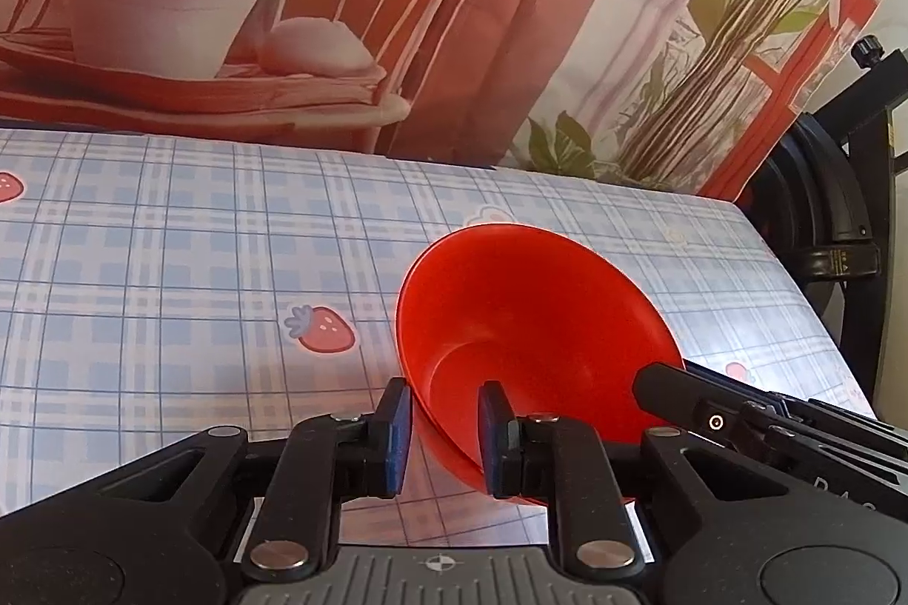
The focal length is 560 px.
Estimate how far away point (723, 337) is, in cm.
35.3
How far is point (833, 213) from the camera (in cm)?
64.8
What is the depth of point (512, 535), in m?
0.21
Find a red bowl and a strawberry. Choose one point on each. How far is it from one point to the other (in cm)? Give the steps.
Red bowl: at (515, 306), depth ≈ 21.0 cm
Strawberry: at (318, 329), depth ≈ 24.1 cm
Offset across the image ≈ 8.4 cm
Depth offset = 24.1 − 21.0 = 3.1 cm
Total distance = √(offset across the image² + depth offset²) = √(8.4² + 3.1²) = 9.0 cm
